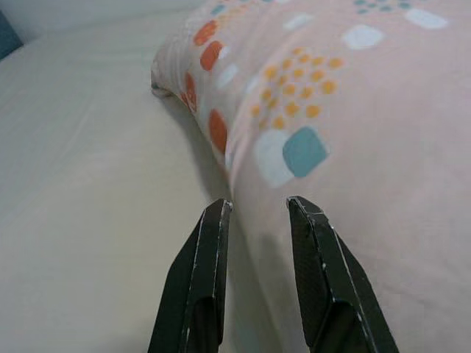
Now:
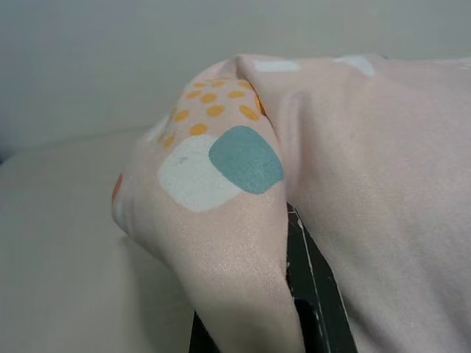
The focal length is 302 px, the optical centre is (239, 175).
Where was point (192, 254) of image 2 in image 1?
moved
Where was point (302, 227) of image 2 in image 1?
on the gripper
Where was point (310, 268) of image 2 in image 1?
on the gripper
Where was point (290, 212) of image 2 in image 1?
on the gripper
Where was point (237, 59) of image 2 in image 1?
out of view
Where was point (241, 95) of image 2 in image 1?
moved
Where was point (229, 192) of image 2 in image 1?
moved
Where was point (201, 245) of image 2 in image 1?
moved
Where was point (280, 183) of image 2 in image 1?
moved
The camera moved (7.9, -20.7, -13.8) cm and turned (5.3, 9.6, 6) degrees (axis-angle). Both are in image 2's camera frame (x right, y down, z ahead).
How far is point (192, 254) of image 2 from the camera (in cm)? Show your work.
In image 1: it moved, so can't triangulate
Depth by eye ≈ 6.8 cm
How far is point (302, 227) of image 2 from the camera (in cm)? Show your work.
In image 1: it moves with the camera, so can't triangulate
Depth by eye ≈ 8.2 cm
